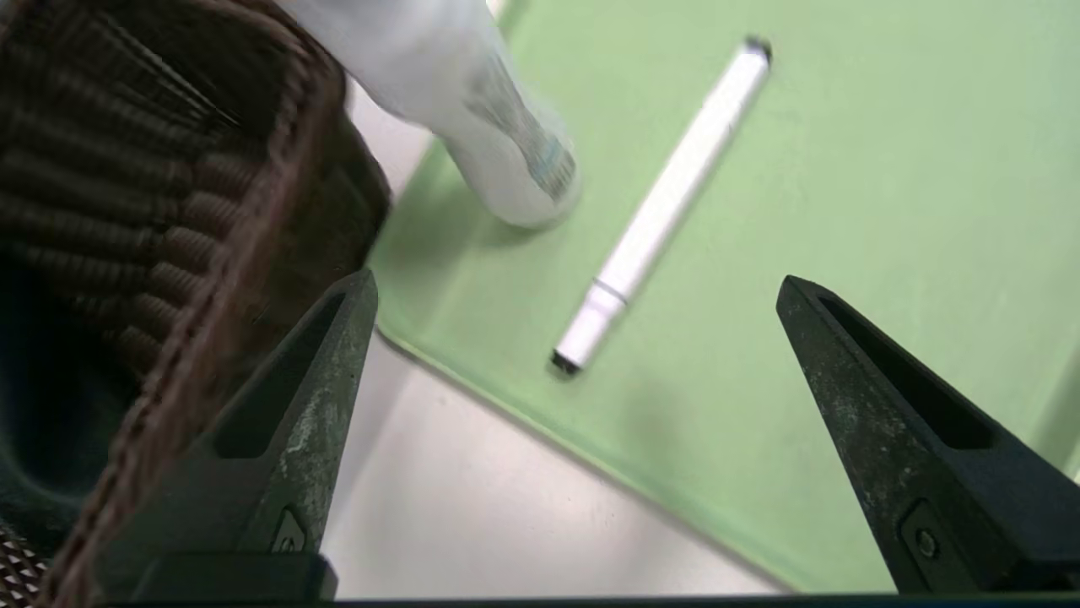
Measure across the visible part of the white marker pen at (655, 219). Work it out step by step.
Actual size ≈ 15.1 cm
Edge pixels: (563, 369), (765, 42)
Apparent size = √((765 - 563)² + (369 - 42)²) = 384 px
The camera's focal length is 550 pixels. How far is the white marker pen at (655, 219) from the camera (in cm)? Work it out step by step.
Depth = focal length · actual size / apparent size = 550 · 15.1 / 384 = 21.6 cm
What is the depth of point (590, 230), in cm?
23.5
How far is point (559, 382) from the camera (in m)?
0.226
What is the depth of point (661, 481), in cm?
20.5
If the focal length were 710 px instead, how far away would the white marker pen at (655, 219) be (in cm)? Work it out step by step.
Depth = focal length · actual size / apparent size = 710 · 15.1 / 384 = 27.9 cm
